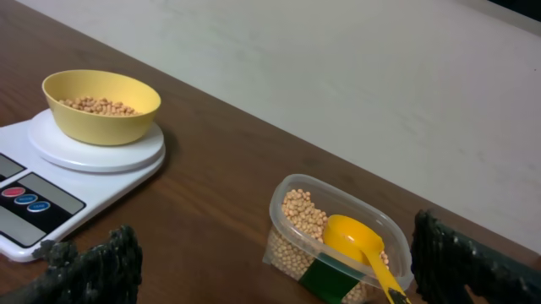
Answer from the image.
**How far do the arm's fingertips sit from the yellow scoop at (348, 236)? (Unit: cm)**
21.3 centimetres from the fingertips.

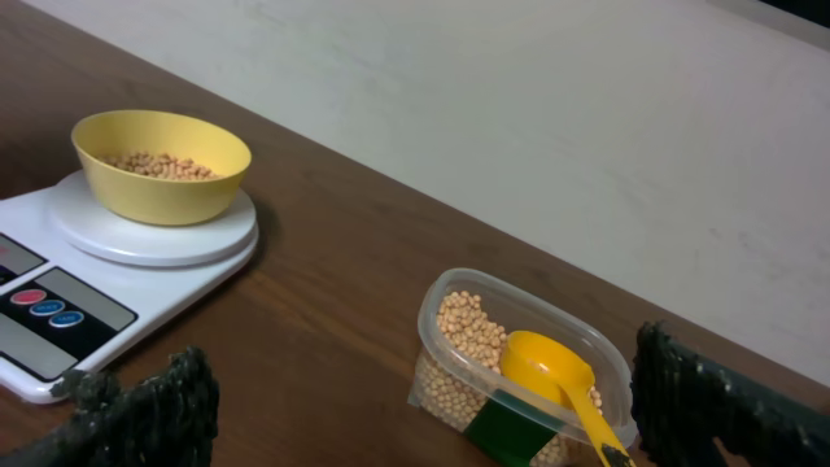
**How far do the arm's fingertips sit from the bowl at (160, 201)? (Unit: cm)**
26.6 centimetres from the fingertips.

